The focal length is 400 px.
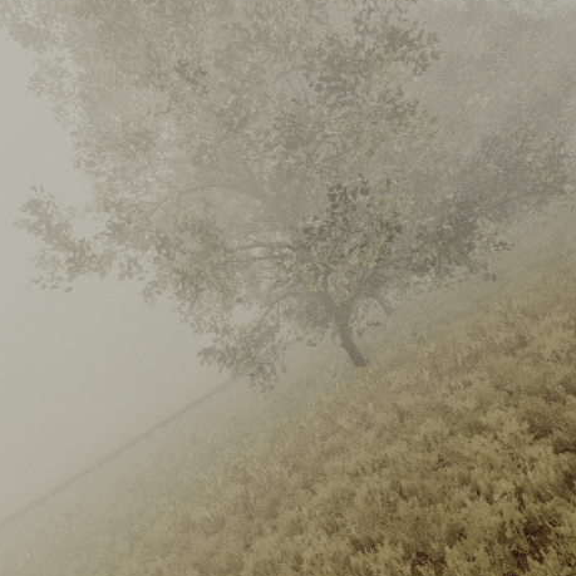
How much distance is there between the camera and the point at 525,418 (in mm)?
7355

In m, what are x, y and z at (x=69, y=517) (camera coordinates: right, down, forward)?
(-9.09, 9.48, 16.28)

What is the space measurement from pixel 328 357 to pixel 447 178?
938cm

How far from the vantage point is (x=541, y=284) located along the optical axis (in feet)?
41.9

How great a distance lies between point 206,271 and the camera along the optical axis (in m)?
11.2

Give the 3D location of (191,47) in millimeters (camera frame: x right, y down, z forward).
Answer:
(-2480, -6105, 9761)

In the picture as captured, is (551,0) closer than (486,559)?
No

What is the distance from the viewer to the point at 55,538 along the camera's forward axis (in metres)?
14.1

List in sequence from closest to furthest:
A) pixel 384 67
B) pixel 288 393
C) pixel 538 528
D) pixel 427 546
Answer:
pixel 538 528
pixel 427 546
pixel 384 67
pixel 288 393

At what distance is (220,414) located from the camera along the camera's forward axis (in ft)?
66.3

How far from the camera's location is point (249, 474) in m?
10.3

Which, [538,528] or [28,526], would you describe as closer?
[538,528]

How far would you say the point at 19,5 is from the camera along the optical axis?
34.0 ft

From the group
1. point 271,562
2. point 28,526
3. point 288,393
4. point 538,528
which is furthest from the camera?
point 28,526

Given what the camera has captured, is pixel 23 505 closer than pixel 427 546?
No

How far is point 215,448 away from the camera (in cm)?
1395

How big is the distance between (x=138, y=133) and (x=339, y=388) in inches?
391

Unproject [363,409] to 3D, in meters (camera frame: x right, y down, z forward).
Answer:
(1.82, 3.03, 10.37)

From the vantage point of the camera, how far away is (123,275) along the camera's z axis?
581 inches

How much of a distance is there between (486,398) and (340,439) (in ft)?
11.0
